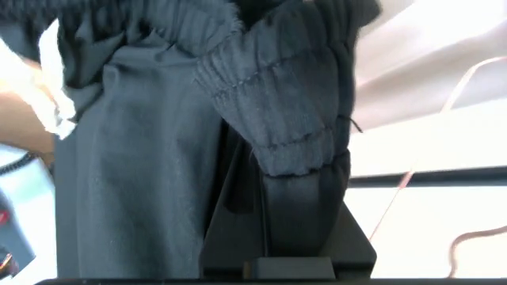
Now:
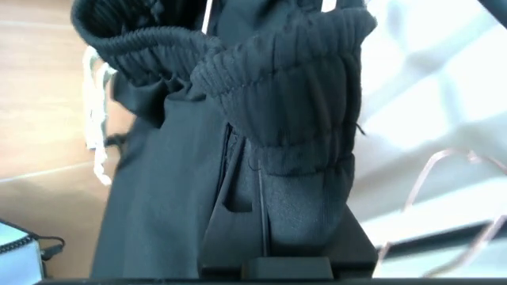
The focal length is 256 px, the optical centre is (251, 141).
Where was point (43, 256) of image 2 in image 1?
[51, 171]
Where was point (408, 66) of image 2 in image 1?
out of view
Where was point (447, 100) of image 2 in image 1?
out of view
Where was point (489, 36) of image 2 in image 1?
out of view
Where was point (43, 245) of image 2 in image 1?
[47, 161]
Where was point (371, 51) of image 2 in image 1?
out of view
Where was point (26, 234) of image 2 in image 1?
[26, 153]
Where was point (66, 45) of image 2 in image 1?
out of view
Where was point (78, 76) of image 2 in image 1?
out of view
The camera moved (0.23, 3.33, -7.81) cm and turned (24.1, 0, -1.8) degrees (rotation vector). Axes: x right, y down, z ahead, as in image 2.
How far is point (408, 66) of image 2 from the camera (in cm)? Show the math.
Same point in image 1: out of view, so can't triangulate
Depth by eye: about 51.6 cm
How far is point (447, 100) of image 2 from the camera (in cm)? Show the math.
Same point in image 1: out of view, so can't triangulate
Depth by eye: about 46.9 cm
